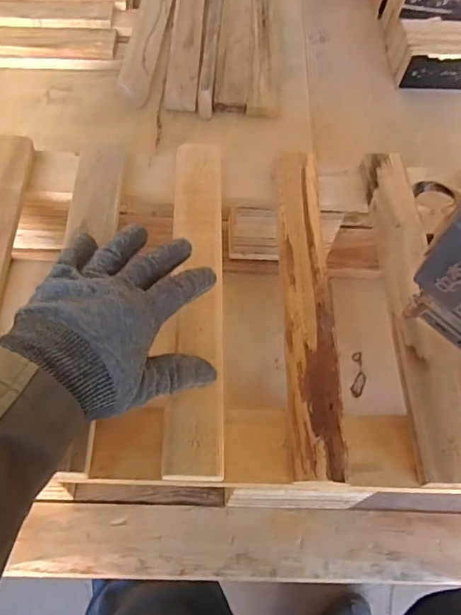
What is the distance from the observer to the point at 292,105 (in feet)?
2.64

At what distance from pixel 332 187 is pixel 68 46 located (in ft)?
1.65

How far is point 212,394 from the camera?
0.41 metres

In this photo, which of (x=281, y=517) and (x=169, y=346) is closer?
(x=169, y=346)

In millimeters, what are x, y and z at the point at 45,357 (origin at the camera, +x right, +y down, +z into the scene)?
(-113, 31, 300)

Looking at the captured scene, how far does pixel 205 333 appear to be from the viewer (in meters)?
0.44

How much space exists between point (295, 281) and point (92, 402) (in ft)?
0.78

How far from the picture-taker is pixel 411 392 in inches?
17.15

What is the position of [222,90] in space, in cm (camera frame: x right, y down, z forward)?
(-1.5, -32.5, 77.7)

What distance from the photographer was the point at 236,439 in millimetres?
414

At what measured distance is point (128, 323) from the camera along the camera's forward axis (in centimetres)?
32.7

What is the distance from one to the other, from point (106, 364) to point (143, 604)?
1.273 feet

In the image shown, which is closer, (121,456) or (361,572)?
(121,456)

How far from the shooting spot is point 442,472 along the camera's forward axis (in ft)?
1.31

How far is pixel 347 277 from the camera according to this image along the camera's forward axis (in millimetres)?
651

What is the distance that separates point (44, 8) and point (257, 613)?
1.13 m

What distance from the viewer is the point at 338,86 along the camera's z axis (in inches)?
33.38

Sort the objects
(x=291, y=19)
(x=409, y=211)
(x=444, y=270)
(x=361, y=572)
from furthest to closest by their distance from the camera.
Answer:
(x=291, y=19)
(x=409, y=211)
(x=361, y=572)
(x=444, y=270)

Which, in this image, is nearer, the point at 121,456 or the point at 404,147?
the point at 121,456

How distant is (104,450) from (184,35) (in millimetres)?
720

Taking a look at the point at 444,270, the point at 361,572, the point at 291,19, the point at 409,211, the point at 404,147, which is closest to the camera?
the point at 444,270

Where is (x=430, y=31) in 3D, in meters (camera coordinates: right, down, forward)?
(0.305, -0.423, 0.824)

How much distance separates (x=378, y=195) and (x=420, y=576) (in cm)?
36.8
